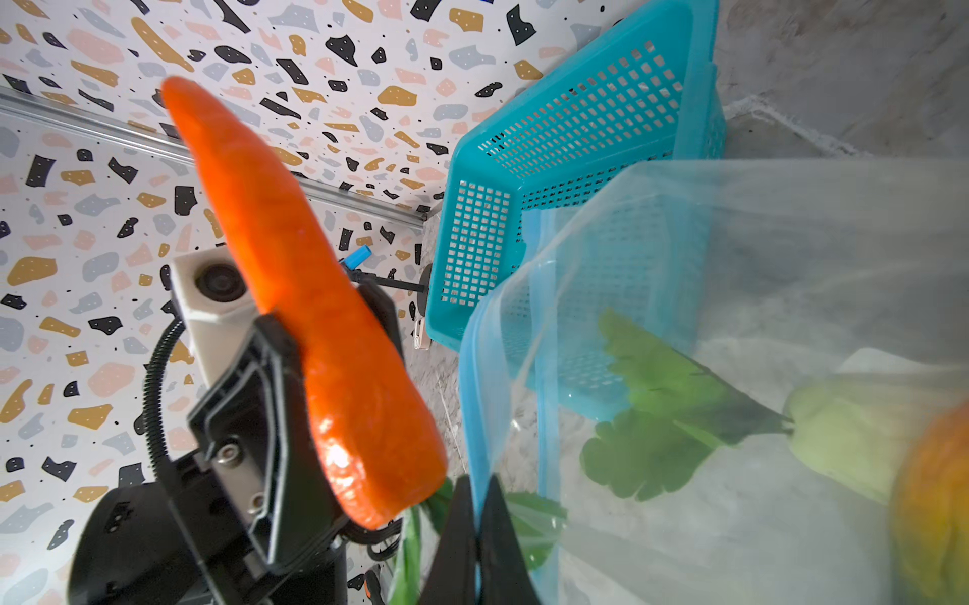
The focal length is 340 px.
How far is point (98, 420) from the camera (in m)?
0.60
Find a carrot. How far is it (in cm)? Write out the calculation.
Location: (378, 442)
Edge pixels: (228, 110), (406, 507)
Apparent span = √((406 − 228)² + (507 − 110)²) = 435 px
Real span ≈ 12.6 cm
Depth = focal length × real span ÷ apparent span = 340 × 12.6 ÷ 435 = 9.8 cm
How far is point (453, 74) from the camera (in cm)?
46.6
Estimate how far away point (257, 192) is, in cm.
9.8
